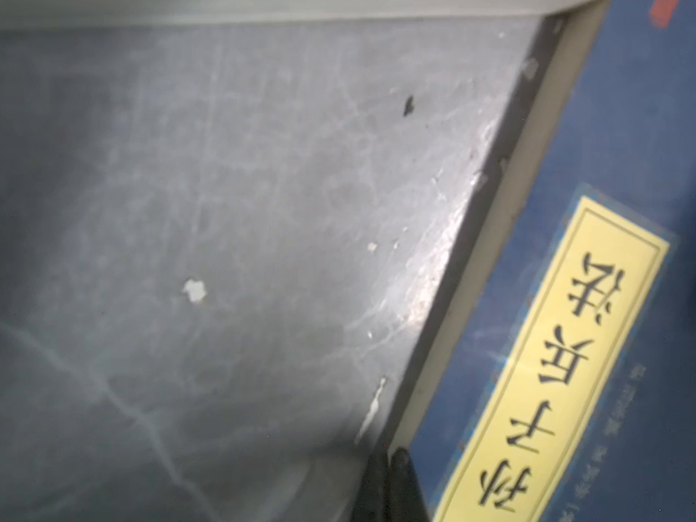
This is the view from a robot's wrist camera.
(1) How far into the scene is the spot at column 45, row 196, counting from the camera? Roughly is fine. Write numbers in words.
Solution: Seven centimetres
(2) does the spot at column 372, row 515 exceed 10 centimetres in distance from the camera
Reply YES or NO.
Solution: NO
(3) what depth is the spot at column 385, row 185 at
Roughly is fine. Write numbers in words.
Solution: Eight centimetres
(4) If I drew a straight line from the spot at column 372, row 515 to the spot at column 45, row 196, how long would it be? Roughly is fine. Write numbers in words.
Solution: Eight centimetres
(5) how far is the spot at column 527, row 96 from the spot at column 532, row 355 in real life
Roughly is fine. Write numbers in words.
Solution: Five centimetres
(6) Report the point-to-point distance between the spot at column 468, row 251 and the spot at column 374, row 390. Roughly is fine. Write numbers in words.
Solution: Four centimetres
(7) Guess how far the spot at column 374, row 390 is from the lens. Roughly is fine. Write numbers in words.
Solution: Nine centimetres
